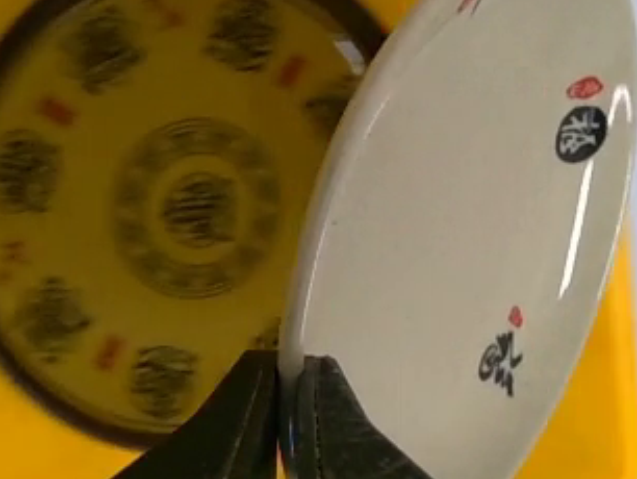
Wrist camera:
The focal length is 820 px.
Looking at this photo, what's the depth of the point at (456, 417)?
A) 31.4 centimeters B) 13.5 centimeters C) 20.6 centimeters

C

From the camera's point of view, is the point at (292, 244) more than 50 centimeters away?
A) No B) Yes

A

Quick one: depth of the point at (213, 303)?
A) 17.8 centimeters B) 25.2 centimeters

B

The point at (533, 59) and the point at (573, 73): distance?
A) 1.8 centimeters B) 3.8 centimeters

A

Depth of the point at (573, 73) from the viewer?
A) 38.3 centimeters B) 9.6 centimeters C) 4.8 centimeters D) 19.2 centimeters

D

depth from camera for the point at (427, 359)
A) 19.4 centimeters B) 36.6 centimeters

A

